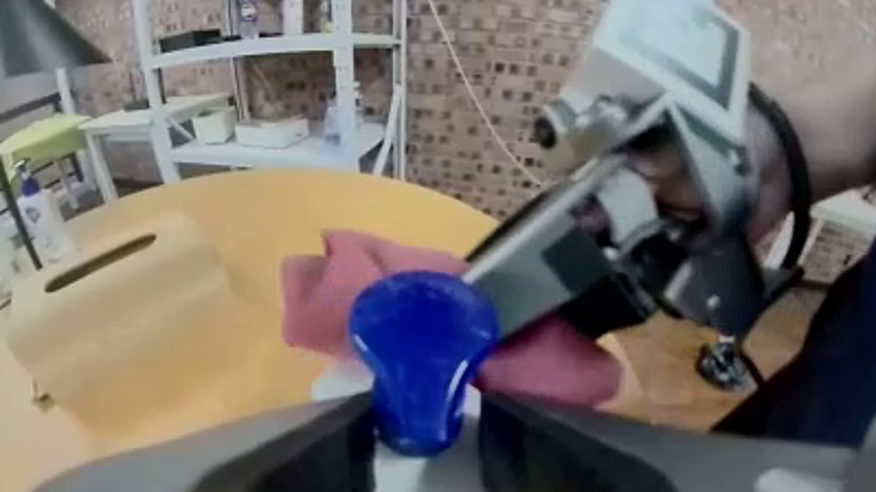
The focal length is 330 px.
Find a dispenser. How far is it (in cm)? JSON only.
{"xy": [420, 345], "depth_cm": 9.7}
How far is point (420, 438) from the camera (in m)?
0.087
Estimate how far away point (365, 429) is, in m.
0.087
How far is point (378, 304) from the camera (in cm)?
10.2
